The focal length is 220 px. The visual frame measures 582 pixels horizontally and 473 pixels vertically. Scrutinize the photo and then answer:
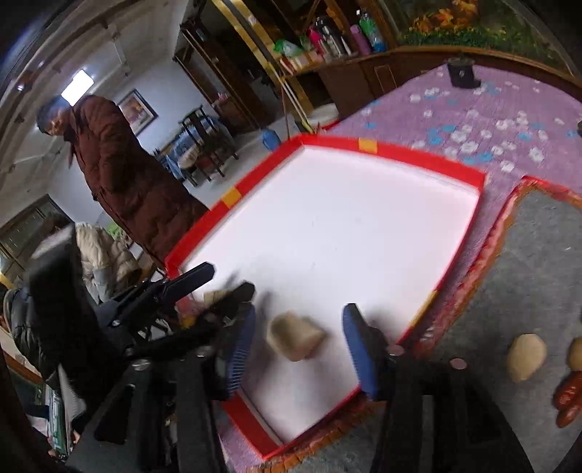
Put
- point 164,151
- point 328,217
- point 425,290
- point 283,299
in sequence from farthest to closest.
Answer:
1. point 164,151
2. point 328,217
3. point 283,299
4. point 425,290

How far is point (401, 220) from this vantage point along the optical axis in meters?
0.169

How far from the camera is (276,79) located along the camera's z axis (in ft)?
5.457

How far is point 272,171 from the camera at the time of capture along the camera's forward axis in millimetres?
303

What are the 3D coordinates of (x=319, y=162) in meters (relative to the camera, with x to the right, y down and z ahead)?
(0.030, -0.115, 0.274)

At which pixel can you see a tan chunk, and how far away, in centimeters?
(295, 340), 13.4 centimeters

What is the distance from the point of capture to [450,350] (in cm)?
9.9

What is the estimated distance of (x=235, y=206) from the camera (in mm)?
291

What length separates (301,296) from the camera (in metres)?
0.171

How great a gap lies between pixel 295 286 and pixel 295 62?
200.2 centimetres

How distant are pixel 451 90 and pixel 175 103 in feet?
17.055

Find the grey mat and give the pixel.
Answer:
[538, 262]

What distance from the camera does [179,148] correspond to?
2.744 m

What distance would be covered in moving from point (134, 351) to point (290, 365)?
0.106 meters

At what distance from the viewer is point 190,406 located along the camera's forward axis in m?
0.049

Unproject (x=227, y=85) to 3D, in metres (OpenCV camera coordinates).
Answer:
(-1.125, -2.673, 2.775)

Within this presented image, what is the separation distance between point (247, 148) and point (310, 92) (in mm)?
1637

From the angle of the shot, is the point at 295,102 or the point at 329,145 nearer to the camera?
the point at 329,145

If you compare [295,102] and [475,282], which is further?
[295,102]
